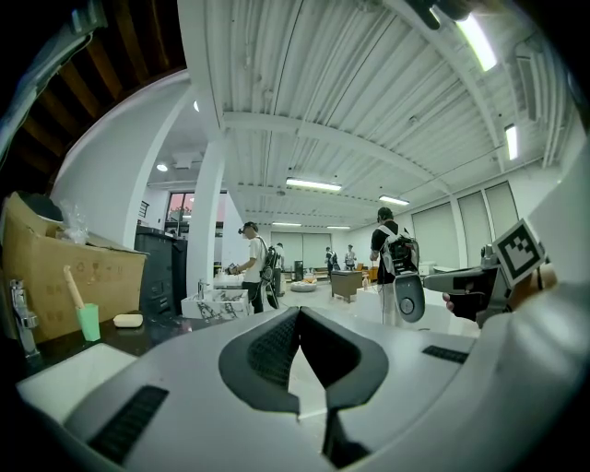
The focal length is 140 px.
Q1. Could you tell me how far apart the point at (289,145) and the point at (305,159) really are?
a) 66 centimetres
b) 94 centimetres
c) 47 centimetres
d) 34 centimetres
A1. c

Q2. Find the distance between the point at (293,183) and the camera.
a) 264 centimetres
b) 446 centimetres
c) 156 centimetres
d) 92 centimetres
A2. a

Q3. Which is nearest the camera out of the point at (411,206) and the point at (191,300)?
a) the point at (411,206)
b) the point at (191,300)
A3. b

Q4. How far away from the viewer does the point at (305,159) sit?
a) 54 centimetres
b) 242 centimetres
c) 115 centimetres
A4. b

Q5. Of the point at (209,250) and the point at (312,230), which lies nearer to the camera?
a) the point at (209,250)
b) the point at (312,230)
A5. a

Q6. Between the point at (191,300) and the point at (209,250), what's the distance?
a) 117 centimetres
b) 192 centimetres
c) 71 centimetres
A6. c

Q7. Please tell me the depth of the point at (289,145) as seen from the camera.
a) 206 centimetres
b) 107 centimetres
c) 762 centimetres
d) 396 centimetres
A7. a

